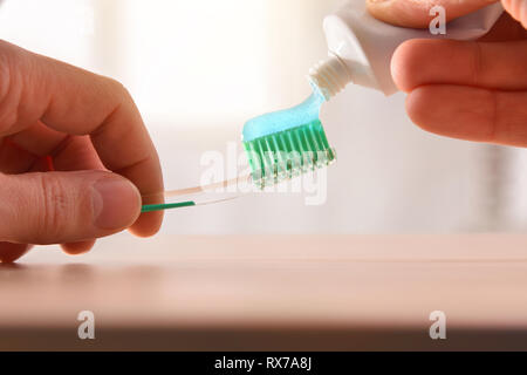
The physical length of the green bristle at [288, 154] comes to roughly 1.0 inches.
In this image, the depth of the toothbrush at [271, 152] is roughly 9.9 inches.
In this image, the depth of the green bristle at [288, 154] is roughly 9.9 inches.
